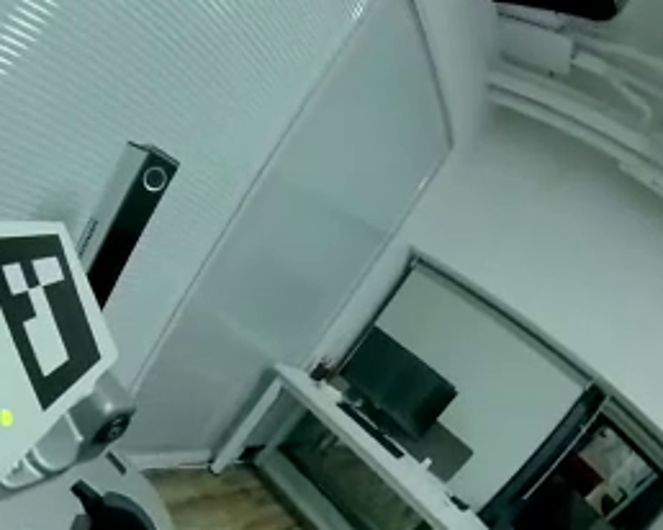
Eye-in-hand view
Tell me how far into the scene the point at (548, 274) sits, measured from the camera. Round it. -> About 2.40 m.
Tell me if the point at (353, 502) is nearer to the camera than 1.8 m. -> No.
